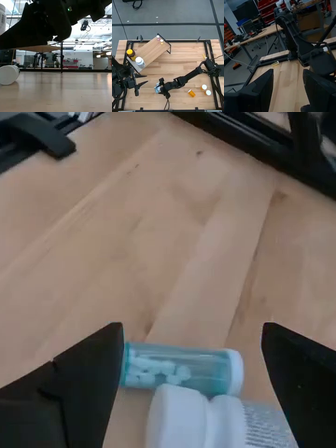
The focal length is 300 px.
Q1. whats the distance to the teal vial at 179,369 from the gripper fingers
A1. about 0.059 meters

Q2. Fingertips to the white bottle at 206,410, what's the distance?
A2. about 0.050 meters

